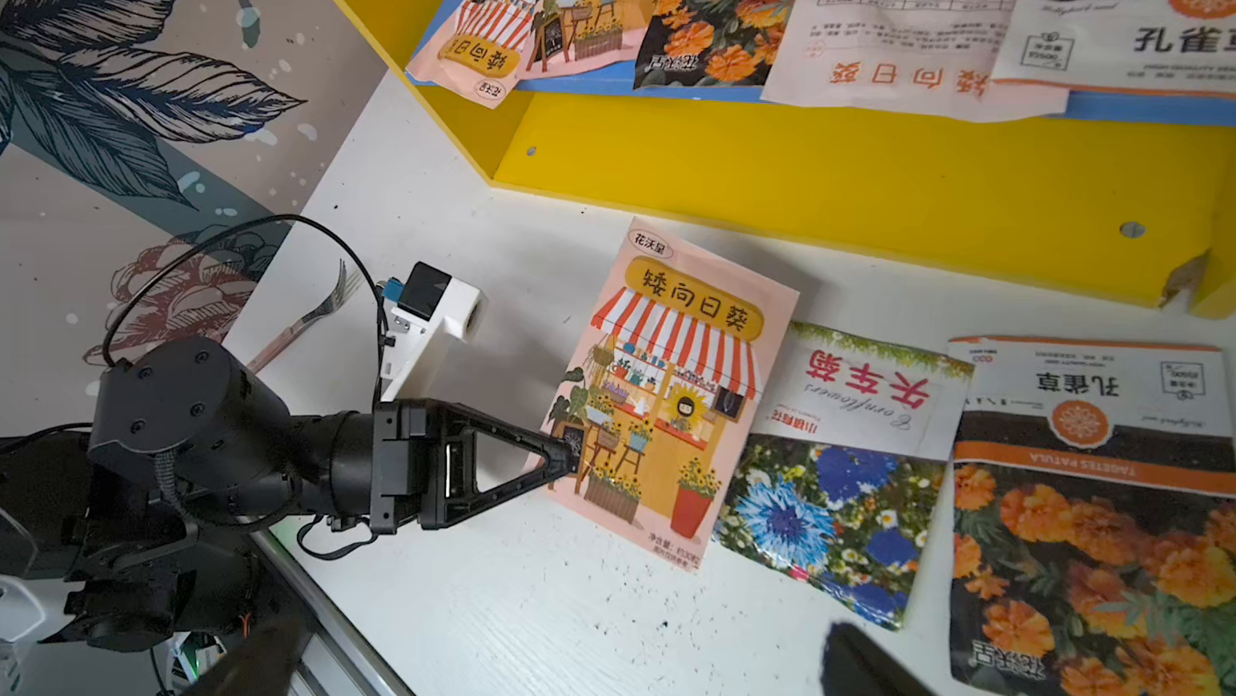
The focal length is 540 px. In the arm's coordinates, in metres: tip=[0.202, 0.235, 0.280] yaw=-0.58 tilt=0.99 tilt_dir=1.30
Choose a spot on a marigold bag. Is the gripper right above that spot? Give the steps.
Marigold bag: pixel (1093, 557)
Spot straight below the gripper: (745, 635)
Offset right in the image ≈ 0.169 m
Offset up in the image ≈ 0.034 m
Image right, in the arm's axes = (cos(yaw), sin(yaw)) = (cos(-0.58), sin(-0.58)) = (0.836, -0.548)
Image up, in the arm's axes = (-sin(yaw), cos(yaw)) = (0.548, 0.836)
Move = offset right * image right + offset up * image up = 0.169 * (0.836, -0.548) + 0.034 * (0.548, 0.836) = (0.160, -0.064) m
Target = tip + move = (0.202, 0.235) + (0.160, -0.064) = (0.362, 0.171) m
Length of the move = sqrt(0.160^2 + (-0.064)^2) = 0.172 m
Lined up (within 0.02 m)? 0.172 >= 0.02, so no
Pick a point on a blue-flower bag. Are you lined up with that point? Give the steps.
Blue-flower bag: pixel (834, 515)
Spot straight below the gripper: (745, 635)
Offset right in the image ≈ 0.060 m
Offset up in the image ≈ 0.061 m
Image right, in the arm's axes = (cos(yaw), sin(yaw)) = (cos(-0.58), sin(-0.58)) = (0.836, -0.548)
Image up, in the arm's axes = (-sin(yaw), cos(yaw)) = (0.548, 0.836)
Move = offset right * image right + offset up * image up = 0.060 * (0.836, -0.548) + 0.061 * (0.548, 0.836) = (0.084, 0.018) m
Target = tip + move = (0.202, 0.235) + (0.084, 0.018) = (0.286, 0.253) m
Length of the move = sqrt(0.084^2 + 0.018^2) = 0.086 m
Lined up (within 0.02 m)? 0.086 >= 0.02, so no
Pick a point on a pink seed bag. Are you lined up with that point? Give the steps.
Pink seed bag: pixel (676, 400)
Spot straight below the gripper: (745, 635)
Offset right in the image ≈ -0.016 m
Offset up in the image ≈ 0.121 m
Image right, in the arm's axes = (cos(yaw), sin(yaw)) = (cos(-0.58), sin(-0.58)) = (0.836, -0.548)
Image up, in the arm's axes = (-sin(yaw), cos(yaw)) = (0.548, 0.836)
Move = offset right * image right + offset up * image up = -0.016 * (0.836, -0.548) + 0.121 * (0.548, 0.836) = (0.053, 0.110) m
Target = tip + move = (0.202, 0.235) + (0.053, 0.110) = (0.255, 0.345) m
Length of the move = sqrt(0.053^2 + 0.110^2) = 0.122 m
Lined up (within 0.02 m)? 0.122 >= 0.02, so no
